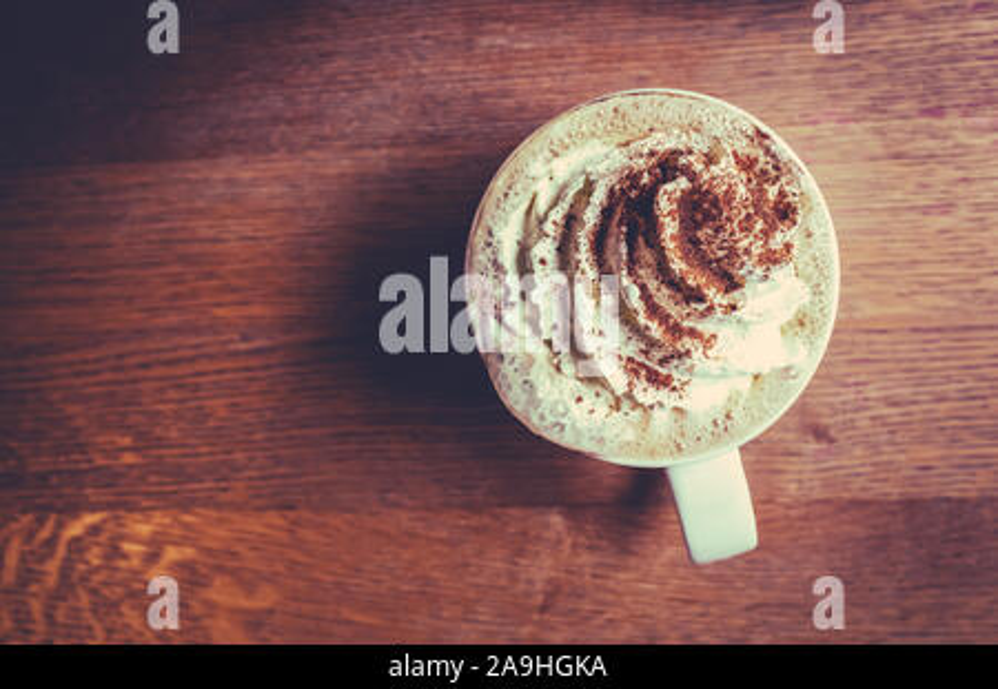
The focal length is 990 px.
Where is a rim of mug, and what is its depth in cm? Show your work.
Pixel: (832, 271)
Edge pixels: (602, 98), (739, 444)
Size in pixels = √((739 − 602)² + (444 − 98)²) = 372 px
Physical size ≈ 9.0 cm
Distance = focal length × physical size ÷ size in pixels = 990 × 9.0 ÷ 372 = 24.0 cm
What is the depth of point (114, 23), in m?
0.301
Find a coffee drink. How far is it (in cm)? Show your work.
Pixel: (670, 273)
Edge pixels: (648, 91), (666, 459)
Size in pixels = √((666 − 648)² + (459 − 91)²) = 368 px
Physical size ≈ 8.7 cm
Distance = focal length × physical size ÷ size in pixels = 990 × 8.7 ÷ 368 = 23.4 cm
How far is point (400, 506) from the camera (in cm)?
29.3
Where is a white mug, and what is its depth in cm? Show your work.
Pixel: (719, 466)
Edge pixels: (688, 94), (724, 554)
Size in pixels = √((724 − 688)² + (554 − 94)²) = 461 px
Physical size ≈ 11.8 cm
Distance = focal length × physical size ÷ size in pixels = 990 × 11.8 ÷ 461 = 25.3 cm
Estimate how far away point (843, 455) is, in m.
0.287
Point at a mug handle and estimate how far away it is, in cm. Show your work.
Pixel: (715, 506)
Edge pixels: (704, 459), (724, 557)
Size in pixels = √((724 − 704)² + (557 − 459)²) = 100 px
Physical size ≈ 2.5 cm
Distance = focal length × physical size ÷ size in pixels = 990 × 2.5 ÷ 100 = 24.8 cm
